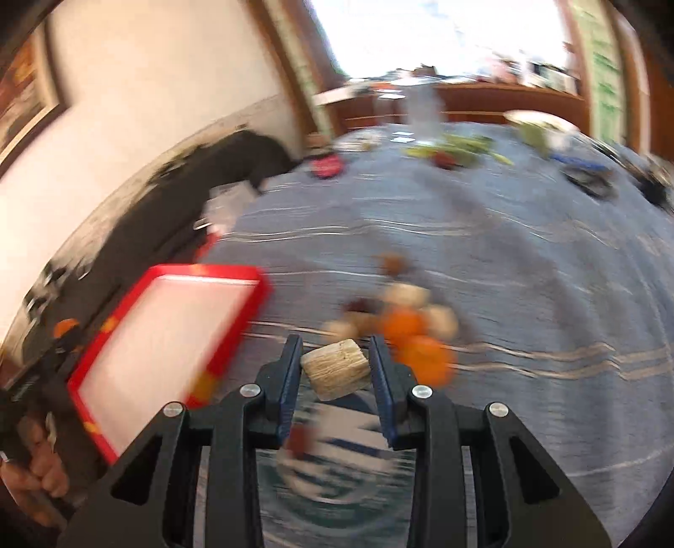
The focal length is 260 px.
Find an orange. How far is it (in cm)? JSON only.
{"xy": [424, 354], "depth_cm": 14.5}
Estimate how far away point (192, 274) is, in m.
0.33
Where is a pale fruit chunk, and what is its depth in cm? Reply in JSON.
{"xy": [338, 369], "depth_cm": 10.5}
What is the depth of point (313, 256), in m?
0.30
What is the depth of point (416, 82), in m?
0.34
